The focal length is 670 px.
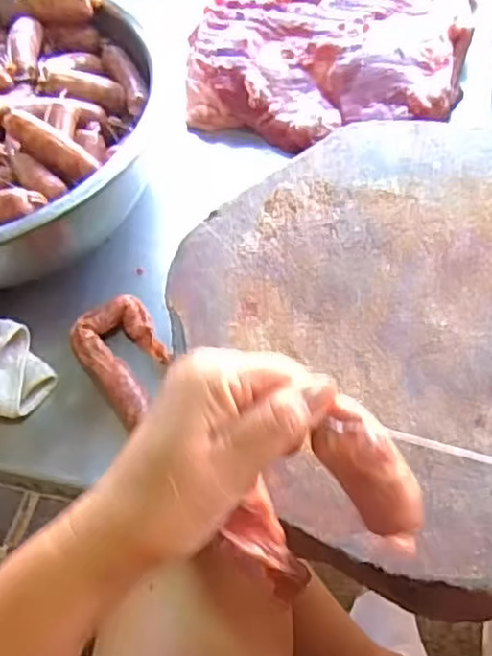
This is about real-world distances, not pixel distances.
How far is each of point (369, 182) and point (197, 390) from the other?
34.0cm

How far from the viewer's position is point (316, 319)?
479 millimetres

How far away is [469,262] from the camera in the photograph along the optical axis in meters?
0.49

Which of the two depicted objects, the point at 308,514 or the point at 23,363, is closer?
the point at 308,514

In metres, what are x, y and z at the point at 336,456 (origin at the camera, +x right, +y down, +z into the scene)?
(0.038, 0.054, 0.275)

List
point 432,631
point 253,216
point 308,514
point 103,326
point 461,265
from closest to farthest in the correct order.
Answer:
point 308,514 → point 461,265 → point 253,216 → point 103,326 → point 432,631

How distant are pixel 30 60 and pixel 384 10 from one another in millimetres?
375

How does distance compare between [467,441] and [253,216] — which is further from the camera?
[253,216]

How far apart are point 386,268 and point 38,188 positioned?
0.954ft

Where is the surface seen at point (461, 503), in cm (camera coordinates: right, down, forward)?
(12.8, 10.3, 38.0)

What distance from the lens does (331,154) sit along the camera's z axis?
57.7cm

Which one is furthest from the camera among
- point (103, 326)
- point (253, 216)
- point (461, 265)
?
point (103, 326)

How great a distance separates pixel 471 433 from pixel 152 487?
230mm

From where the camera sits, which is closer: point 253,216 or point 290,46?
point 253,216

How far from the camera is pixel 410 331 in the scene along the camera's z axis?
461mm

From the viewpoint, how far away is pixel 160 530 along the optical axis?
255mm

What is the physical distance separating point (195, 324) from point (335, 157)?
19.9 cm

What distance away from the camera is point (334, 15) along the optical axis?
0.76 m

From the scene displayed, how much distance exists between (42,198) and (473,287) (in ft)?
1.12

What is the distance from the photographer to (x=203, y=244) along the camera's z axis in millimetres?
532

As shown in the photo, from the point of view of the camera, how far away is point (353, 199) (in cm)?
54.5

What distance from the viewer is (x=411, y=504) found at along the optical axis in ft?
0.95

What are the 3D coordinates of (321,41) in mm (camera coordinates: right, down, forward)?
(83, -307, 749)
